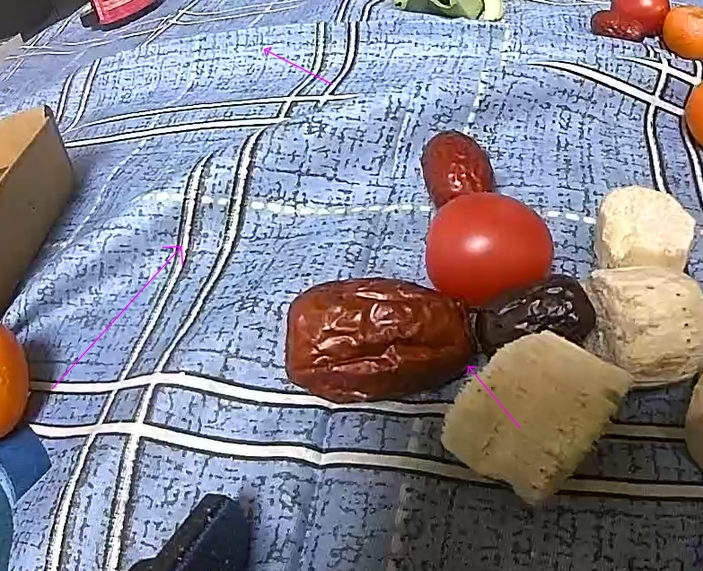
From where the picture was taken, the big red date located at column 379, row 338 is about 117 mm away.
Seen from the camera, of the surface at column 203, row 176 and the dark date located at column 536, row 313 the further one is the surface at column 203, row 176.
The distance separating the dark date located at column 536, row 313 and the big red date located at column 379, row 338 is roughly 34 mm.
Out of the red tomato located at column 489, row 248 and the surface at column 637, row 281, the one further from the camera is the red tomato located at column 489, row 248.
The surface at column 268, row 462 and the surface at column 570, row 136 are 150 mm apart.
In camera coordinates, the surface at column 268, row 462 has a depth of 122 mm.
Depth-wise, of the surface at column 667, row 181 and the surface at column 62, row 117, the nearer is the surface at column 667, row 181.
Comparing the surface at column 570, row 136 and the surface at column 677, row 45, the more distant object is the surface at column 677, row 45.
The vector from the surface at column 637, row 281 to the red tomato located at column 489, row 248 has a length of 36 mm.
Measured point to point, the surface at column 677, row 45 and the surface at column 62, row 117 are 333 mm apart.
